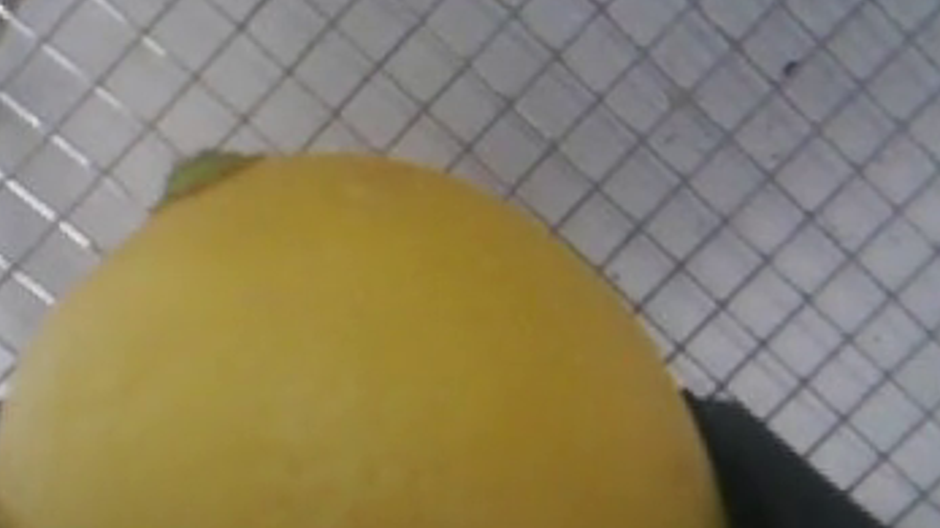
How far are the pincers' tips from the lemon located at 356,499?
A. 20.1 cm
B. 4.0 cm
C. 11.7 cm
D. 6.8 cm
B. 4.0 cm
